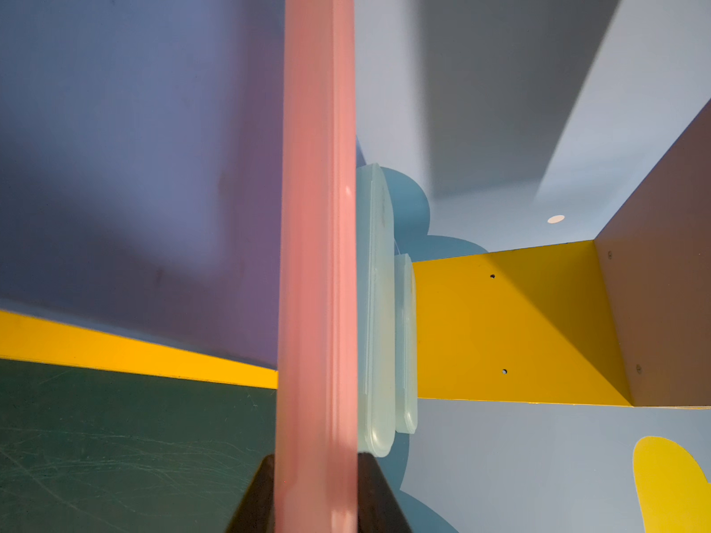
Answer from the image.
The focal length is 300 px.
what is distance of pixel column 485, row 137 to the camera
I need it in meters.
0.408
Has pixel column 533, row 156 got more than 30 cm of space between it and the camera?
yes
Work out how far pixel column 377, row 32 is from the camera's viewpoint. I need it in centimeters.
28.7
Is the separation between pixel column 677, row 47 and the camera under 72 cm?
yes
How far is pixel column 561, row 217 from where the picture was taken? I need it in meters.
0.587
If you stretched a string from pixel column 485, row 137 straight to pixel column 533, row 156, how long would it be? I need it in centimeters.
8.4
